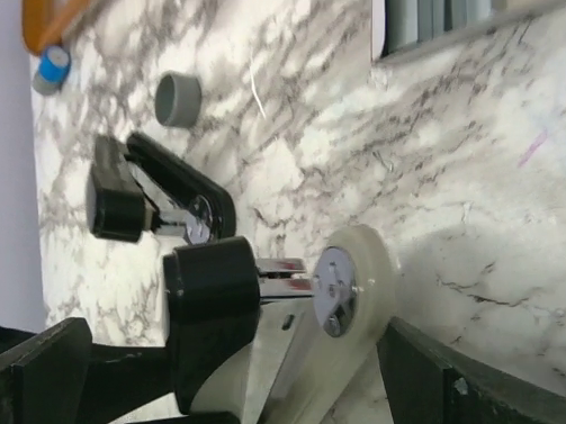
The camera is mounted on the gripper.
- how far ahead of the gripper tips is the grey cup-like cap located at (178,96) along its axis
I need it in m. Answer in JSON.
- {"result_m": 0.177}
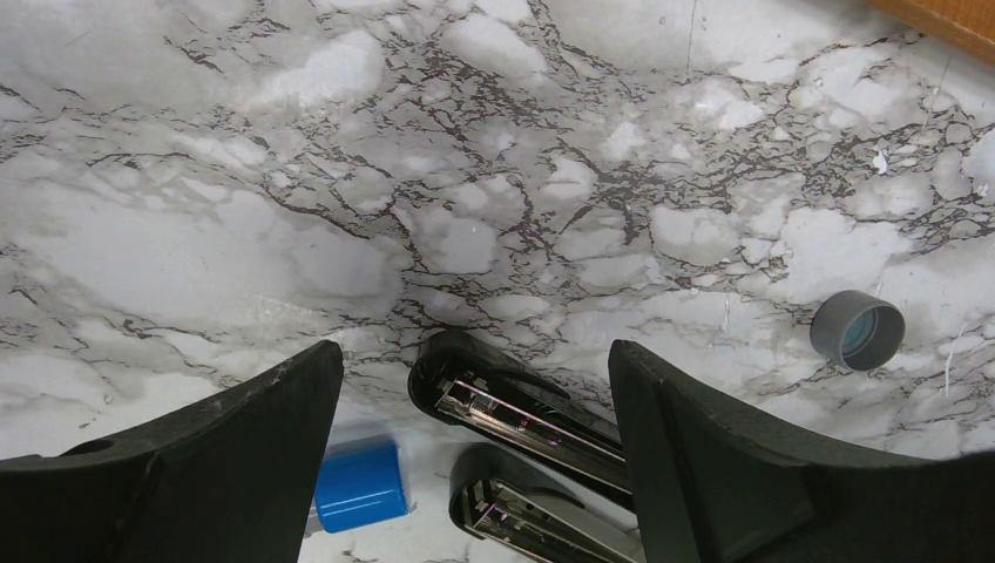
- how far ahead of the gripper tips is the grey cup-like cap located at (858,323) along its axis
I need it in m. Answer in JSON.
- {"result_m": 0.050}
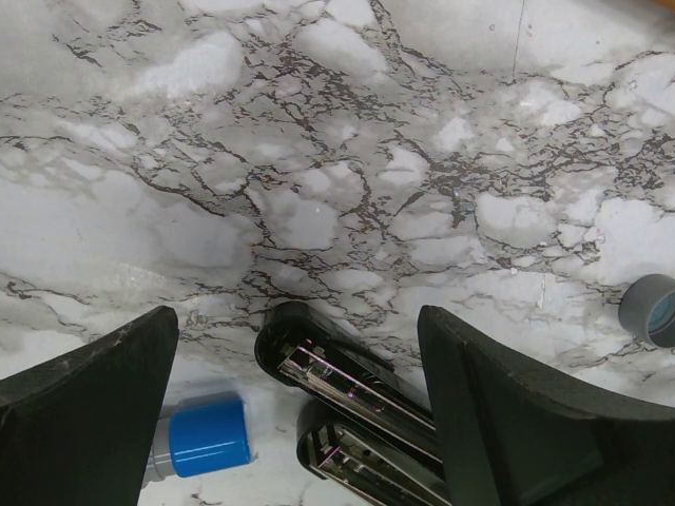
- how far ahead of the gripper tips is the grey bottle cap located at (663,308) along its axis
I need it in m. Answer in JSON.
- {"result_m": 0.041}
